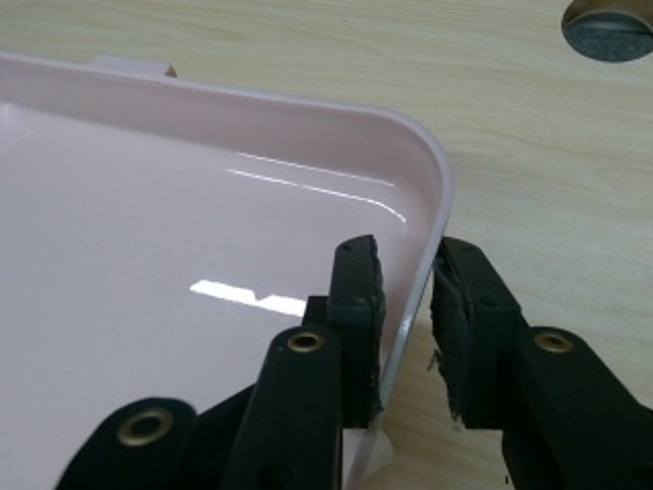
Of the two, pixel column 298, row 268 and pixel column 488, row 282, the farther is pixel column 298, row 268.
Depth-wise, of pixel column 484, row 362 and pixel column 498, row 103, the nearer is pixel column 484, row 362.
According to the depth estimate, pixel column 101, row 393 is 6.7 in from the camera.
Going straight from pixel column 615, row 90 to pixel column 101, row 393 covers 10.1 in.
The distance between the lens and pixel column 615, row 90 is 7.8 in.
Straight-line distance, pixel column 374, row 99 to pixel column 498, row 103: 2.5 in.
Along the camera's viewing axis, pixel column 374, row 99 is 9.3 in out.
